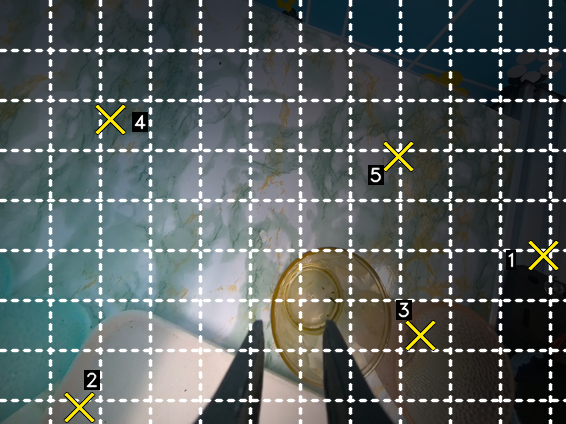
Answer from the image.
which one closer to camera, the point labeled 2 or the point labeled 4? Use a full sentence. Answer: Of the two, the point labeled 2 and the point labeled 4, the one nearest the camera is the point labeled 2.
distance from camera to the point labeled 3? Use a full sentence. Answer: The photo places the point labeled 3 at a depth of 8.5 inches.
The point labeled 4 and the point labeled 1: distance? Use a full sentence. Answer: From the point labeled 4 to the point labeled 1 it is 18.2 inches.
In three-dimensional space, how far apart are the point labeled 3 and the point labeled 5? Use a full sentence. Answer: Between the point labeled 3 and the point labeled 5, the distance is 6.5 inches.
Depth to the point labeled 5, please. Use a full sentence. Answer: From the lens, the point labeled 5 is about 9.9 inches away.
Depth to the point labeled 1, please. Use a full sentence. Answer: From the look of it, the point labeled 1 is 9.2 inches from the camera.
